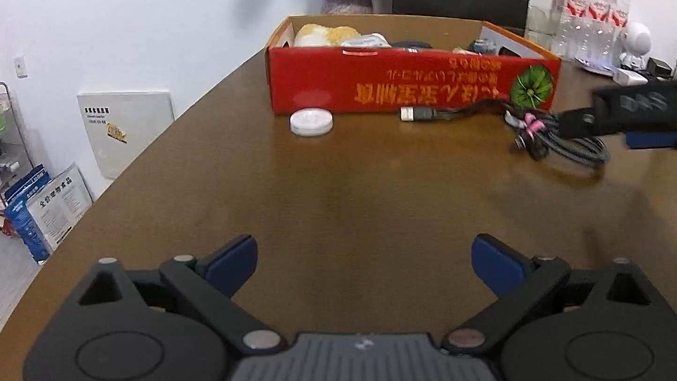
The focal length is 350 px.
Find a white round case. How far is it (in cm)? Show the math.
Pixel: (312, 121)
Edge pixels: (289, 124), (332, 121)
Span in the image = √((332 − 289)² + (124 − 121)²) = 43 px
Real span ≈ 4.0 cm
Depth = focal length × real span / span in the image = 350 × 4.0 / 43 = 32.6 cm
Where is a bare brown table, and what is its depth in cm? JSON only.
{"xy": [371, 194], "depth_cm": 24.9}
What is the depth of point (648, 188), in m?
0.258
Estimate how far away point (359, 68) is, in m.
0.333
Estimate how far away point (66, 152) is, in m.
0.992
